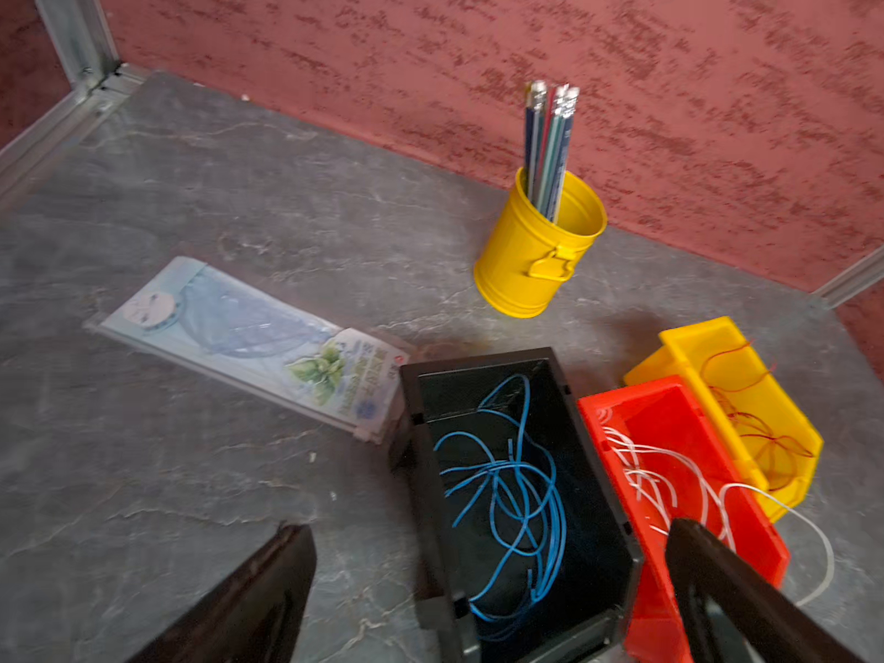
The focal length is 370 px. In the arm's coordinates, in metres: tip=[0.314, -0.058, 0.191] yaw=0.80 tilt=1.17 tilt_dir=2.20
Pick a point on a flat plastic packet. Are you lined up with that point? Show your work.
Flat plastic packet: pixel (251, 338)
Where the gripper would land, going straight down: (380, 599)
Offset right in the picture ≈ -0.123 m
Offset up in the picture ≈ 0.150 m
Picture right, in the arm's axes = (cos(yaw), sin(yaw)) = (cos(0.80), sin(0.80)) = (0.697, 0.717)
Picture up, in the arm's axes = (-sin(yaw), cos(yaw)) = (-0.717, 0.697)
Move = offset right × picture right + offset up × picture up = -0.123 × (0.697, 0.717) + 0.150 × (-0.717, 0.697) = (-0.193, 0.016) m
New position = tip + move = (0.314, -0.058) + (-0.193, 0.016) = (0.121, -0.042) m
Length of the move = √((-0.193)² + 0.016²) = 0.194 m
Lined up (within 0.02 m)? 0.194 ≥ 0.02, so no
